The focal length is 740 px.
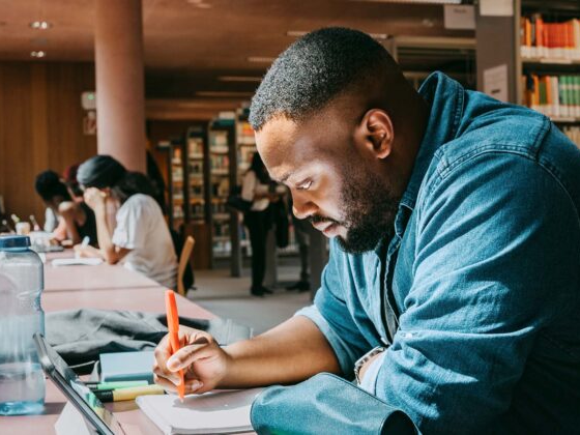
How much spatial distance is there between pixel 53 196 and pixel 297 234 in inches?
119

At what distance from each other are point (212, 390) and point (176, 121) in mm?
19537

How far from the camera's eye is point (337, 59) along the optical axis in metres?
1.04

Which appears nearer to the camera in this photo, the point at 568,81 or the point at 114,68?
the point at 568,81

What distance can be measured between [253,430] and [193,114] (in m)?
18.7

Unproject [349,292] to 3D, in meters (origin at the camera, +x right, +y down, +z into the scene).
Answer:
(0.11, 0.14, 1.33)

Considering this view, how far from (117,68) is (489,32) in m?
3.49

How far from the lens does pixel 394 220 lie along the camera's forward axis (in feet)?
3.60

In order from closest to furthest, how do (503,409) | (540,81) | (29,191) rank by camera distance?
(503,409)
(540,81)
(29,191)

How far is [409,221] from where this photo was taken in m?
1.04

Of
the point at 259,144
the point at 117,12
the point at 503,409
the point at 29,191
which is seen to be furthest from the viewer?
the point at 29,191

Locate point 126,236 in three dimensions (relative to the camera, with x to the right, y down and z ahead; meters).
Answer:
(-0.91, 0.11, 4.15)

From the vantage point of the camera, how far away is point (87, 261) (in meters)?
4.07

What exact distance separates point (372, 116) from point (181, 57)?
36.1 feet

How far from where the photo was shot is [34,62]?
11395mm

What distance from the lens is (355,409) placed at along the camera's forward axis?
81cm

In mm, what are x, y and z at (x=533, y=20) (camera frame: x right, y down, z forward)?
(1714, -1387, 5141)

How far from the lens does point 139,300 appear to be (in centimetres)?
239

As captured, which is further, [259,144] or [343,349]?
[343,349]

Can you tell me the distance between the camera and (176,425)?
1.02 m

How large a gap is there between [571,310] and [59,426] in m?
0.73

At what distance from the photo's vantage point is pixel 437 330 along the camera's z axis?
822 mm

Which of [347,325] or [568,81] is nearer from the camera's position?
[347,325]
